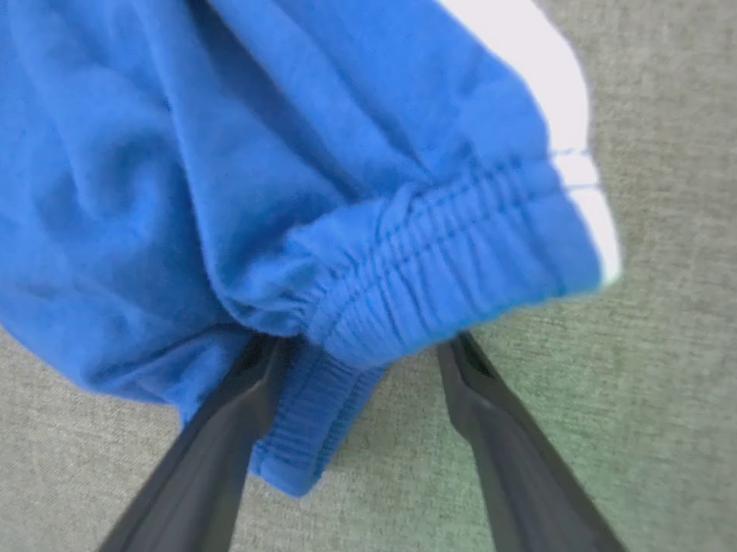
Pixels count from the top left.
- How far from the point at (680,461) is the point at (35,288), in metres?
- 0.163 m
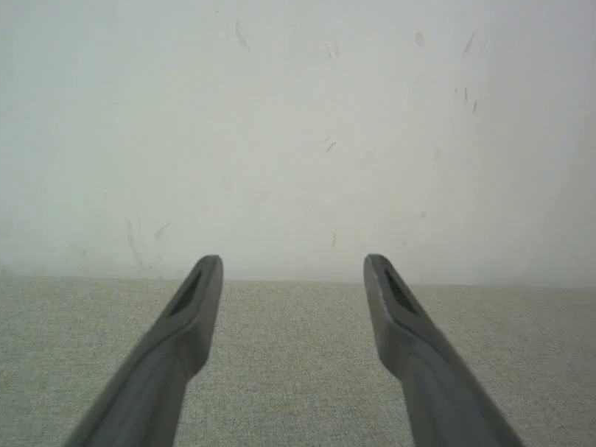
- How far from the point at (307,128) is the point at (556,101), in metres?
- 0.340 m
